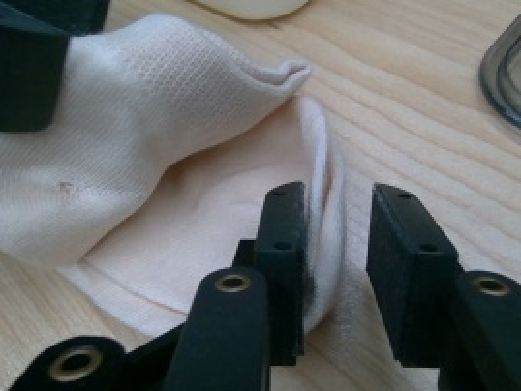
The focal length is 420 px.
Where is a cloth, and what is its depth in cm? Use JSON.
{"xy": [117, 196], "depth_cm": 10.8}
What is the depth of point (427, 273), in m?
0.072
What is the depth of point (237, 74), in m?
0.103
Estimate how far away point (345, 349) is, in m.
0.106
